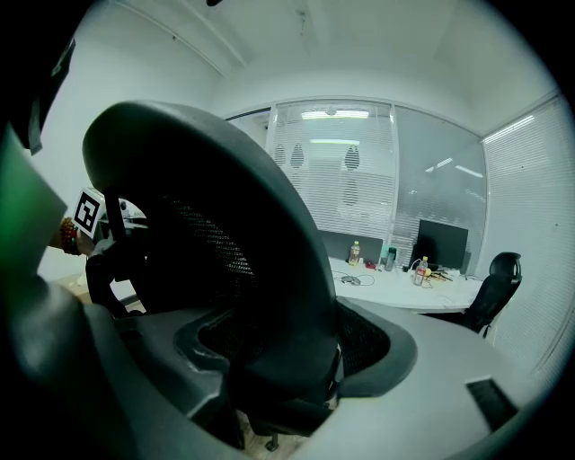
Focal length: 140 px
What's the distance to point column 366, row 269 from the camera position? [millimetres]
roughly 1009 millimetres
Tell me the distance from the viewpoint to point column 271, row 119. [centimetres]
roughly 125.3 centimetres
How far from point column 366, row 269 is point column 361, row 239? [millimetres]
roughly 271 millimetres
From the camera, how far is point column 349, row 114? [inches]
roughly 40.2 inches
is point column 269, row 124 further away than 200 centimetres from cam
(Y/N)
N
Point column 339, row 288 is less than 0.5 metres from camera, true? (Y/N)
N
